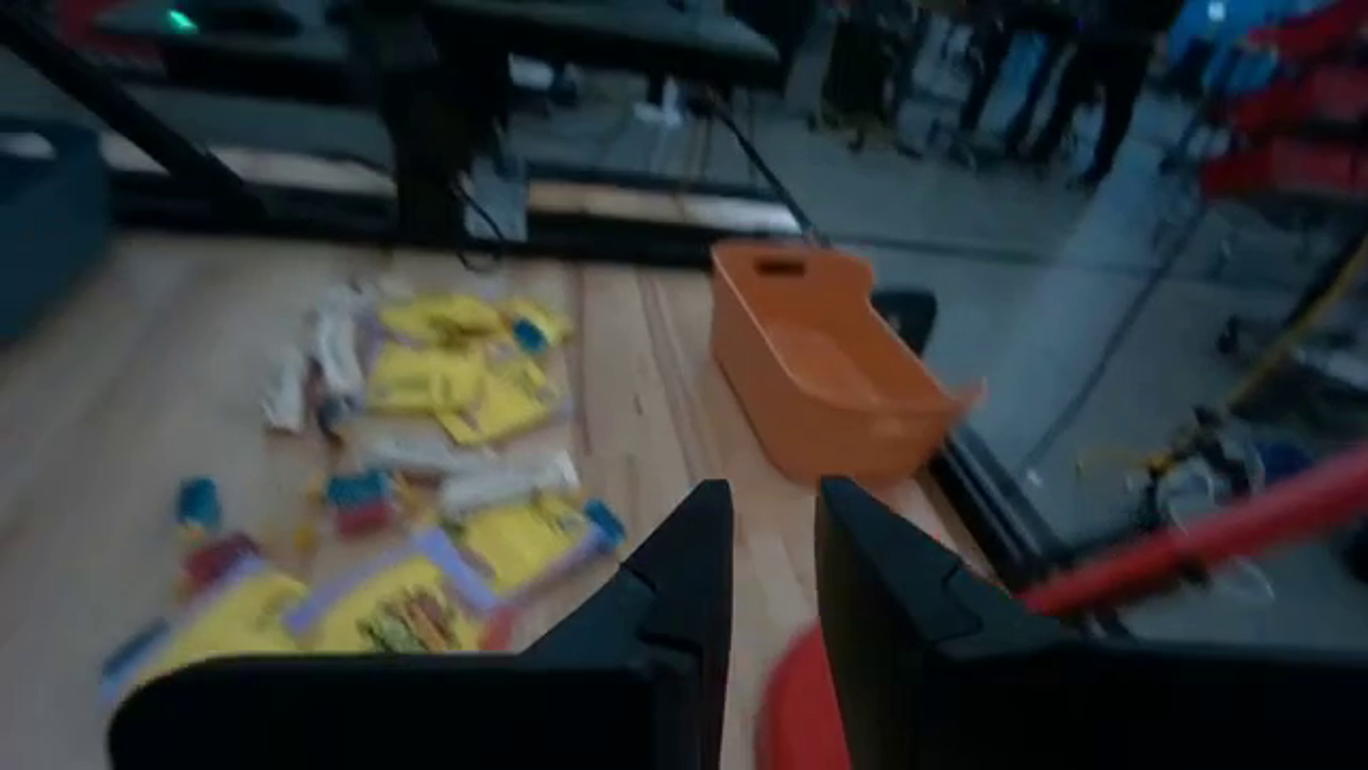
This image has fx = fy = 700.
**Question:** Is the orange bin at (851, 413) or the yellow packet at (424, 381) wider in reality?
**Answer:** The orange bin.

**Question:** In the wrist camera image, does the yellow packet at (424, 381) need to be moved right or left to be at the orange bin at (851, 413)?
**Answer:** Right.

